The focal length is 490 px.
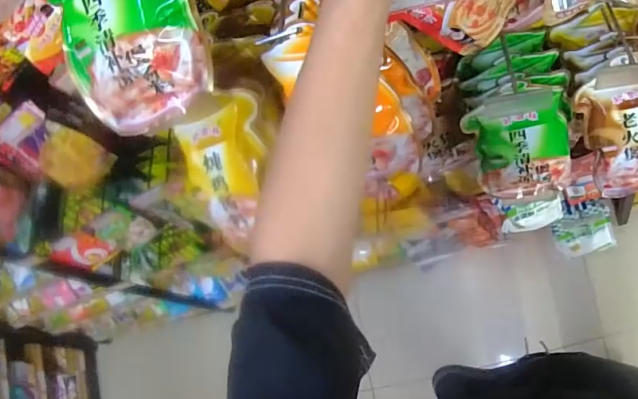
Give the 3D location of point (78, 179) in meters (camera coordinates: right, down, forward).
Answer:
(-0.507, -0.048, 0.924)

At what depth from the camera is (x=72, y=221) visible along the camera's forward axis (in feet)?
3.643

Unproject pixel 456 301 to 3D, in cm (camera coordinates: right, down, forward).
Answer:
(44.3, 33.5, 153.4)

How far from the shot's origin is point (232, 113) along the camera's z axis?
50.4 centimetres

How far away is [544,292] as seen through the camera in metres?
1.376

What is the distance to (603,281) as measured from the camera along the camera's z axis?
126.5cm

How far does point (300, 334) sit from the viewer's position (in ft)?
0.984

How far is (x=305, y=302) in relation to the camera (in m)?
0.317

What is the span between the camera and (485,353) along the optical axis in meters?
1.430

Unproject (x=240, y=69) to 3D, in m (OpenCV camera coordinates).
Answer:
(-0.096, -0.145, 0.545)

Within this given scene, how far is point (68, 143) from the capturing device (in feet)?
2.858

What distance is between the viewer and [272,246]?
1.091 feet
